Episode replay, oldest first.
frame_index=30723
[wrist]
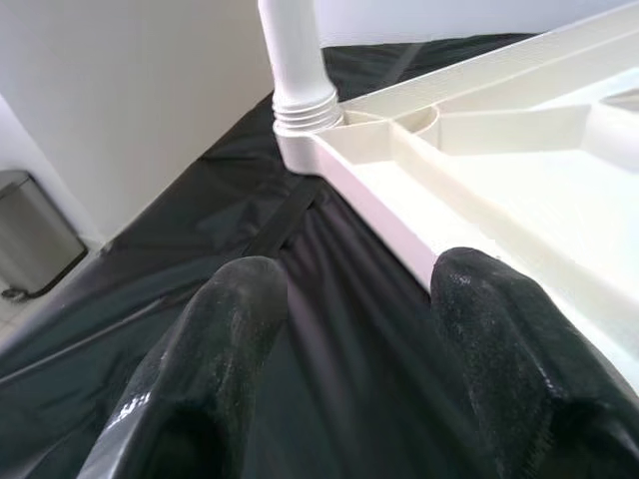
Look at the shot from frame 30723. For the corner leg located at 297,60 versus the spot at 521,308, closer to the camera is the spot at 521,308.
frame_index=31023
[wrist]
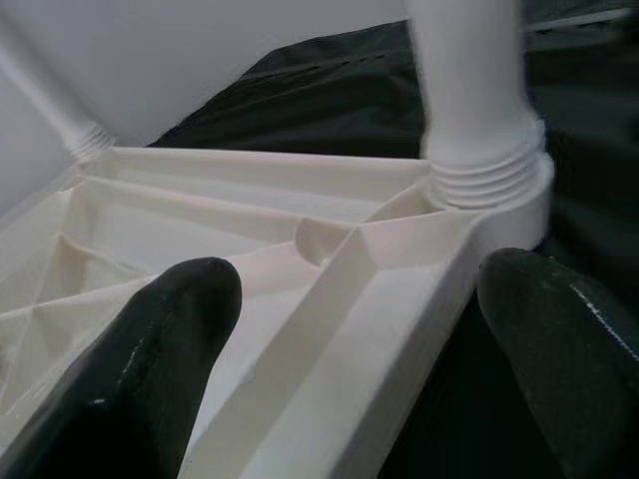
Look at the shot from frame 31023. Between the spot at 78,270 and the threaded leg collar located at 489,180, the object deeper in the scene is the spot at 78,270.
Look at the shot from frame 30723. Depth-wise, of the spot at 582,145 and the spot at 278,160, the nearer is the spot at 582,145.
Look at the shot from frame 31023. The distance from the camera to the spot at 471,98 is 15.4 centimeters.
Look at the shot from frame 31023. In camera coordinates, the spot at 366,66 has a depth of 47.3 centimeters.
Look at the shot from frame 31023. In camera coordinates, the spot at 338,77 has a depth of 48.6 centimeters.
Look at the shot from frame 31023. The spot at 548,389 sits 7.6 centimeters from the camera.
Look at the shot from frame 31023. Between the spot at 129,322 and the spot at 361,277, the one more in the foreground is the spot at 129,322.
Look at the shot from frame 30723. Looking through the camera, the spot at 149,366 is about 6.0 centimeters away.
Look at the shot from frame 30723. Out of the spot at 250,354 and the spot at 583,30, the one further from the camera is the spot at 583,30.
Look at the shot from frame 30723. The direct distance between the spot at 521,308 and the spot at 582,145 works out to 23.8 centimeters.
